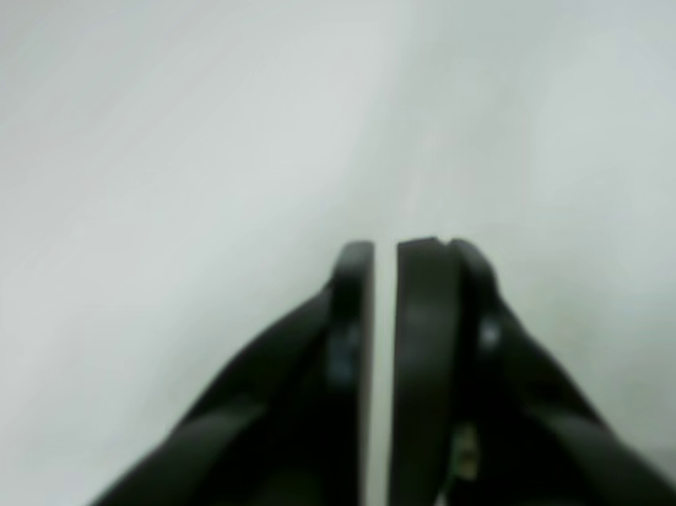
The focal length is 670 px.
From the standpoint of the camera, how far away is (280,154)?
18.6 centimetres

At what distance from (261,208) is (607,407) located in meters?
0.106

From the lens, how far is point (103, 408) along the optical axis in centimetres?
17.0

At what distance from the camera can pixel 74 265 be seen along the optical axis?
0.587 ft

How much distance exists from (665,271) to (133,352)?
143mm

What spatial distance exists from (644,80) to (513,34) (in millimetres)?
40

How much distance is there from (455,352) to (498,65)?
12.2 centimetres

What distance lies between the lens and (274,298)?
17.6 centimetres

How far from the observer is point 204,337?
6.84 inches

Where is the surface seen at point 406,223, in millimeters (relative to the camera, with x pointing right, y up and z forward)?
(19, 7, 181)

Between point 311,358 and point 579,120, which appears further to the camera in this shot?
point 579,120

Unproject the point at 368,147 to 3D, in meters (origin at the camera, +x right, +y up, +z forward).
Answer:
(0.009, 0.028, 0.187)

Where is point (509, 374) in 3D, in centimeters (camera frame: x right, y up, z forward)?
(2.3, -1.6, 8.6)

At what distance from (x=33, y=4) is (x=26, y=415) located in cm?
11.1

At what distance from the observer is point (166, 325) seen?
0.175 metres

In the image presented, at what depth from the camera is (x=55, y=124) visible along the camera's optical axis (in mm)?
189

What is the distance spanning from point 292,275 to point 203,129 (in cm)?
4.6

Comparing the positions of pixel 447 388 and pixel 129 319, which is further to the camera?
pixel 129 319

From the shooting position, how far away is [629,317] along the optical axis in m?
0.173

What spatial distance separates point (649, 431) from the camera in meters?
0.165

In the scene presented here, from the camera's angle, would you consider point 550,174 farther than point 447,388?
Yes
